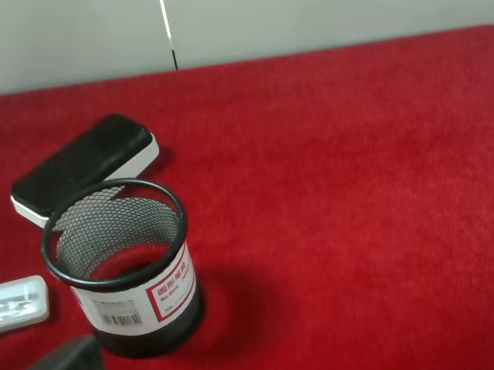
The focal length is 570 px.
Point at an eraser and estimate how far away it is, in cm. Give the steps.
Location: (81, 165)
Edges: (23, 215), (146, 127)
Size in the image = √((146 - 23)² + (215 - 127)²) = 151 px
Actual size ≈ 12.8 cm
Depth = focal length · actual size / size in the image = 570 · 12.8 / 151 = 48.3 cm
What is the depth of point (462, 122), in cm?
56.7
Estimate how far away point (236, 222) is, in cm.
49.0
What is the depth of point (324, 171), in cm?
52.8
